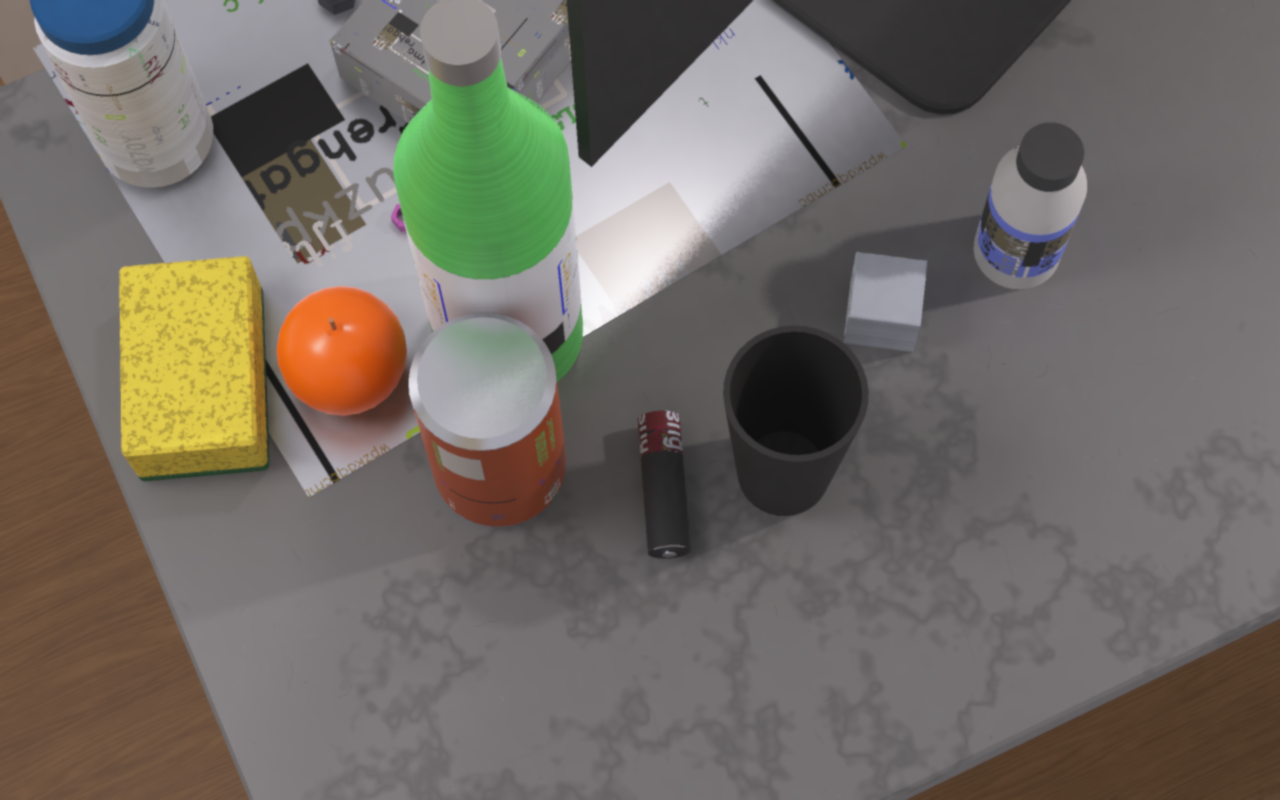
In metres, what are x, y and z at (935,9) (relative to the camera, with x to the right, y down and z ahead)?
(0.157, -0.207, 1.199)

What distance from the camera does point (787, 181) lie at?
117.5cm

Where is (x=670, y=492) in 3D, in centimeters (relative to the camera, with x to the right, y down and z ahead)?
(1.5, 4.5, 109.5)

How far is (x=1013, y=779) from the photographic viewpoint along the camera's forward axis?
1.901 meters

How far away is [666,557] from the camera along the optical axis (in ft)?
3.616

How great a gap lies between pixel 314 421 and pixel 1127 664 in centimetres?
41.6

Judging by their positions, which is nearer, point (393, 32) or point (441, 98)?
point (441, 98)

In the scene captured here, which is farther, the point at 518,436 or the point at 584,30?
the point at 518,436

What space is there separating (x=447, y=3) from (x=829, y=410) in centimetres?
30.8

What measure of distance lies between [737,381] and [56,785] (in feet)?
3.528

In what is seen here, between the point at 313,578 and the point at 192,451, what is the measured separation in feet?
0.280

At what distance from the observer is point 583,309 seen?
1.151m

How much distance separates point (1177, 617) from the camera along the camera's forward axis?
1.092 m

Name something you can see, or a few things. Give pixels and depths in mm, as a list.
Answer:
- bottle (1032, 207): 1075 mm
- cube (885, 301): 1113 mm

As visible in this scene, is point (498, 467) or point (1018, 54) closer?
point (498, 467)

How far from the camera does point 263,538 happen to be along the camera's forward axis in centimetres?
111.0

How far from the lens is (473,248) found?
0.963 metres

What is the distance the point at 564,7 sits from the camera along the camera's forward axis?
1.166 m
